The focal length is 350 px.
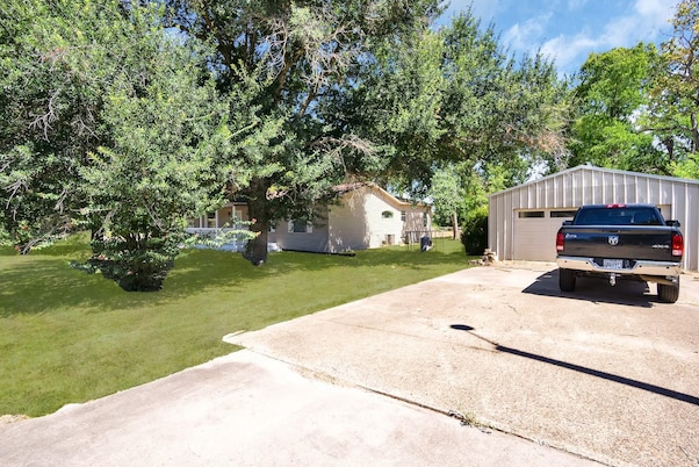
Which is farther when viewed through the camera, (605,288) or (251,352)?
(605,288)

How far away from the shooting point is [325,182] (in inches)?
430

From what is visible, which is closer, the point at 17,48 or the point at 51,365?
the point at 51,365

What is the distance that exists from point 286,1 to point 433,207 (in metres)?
21.3

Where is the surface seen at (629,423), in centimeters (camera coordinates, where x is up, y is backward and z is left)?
(-151, -280, -223)

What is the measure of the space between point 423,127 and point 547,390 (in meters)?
8.70

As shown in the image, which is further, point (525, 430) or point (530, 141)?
point (530, 141)

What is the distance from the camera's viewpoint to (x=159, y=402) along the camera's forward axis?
3240 mm

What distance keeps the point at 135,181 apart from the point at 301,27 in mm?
5911

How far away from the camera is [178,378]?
380 centimetres

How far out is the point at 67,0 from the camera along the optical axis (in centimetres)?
749

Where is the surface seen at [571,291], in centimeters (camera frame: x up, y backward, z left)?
(-129, -789, -496)

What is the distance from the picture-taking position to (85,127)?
22.2 feet

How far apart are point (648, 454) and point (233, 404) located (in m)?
3.21

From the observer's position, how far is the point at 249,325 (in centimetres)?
578

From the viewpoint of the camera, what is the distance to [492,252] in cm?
1356

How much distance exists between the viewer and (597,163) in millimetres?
23511

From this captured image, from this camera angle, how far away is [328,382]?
3.62 meters

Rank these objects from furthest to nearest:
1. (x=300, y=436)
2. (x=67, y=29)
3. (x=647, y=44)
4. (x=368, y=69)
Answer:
(x=647, y=44) > (x=368, y=69) > (x=67, y=29) > (x=300, y=436)

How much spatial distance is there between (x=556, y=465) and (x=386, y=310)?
4301 millimetres

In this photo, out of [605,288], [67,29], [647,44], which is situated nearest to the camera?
[67,29]

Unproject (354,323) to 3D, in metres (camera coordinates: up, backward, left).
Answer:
(-1.48, -5.73, -0.09)

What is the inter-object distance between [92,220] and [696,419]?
887cm
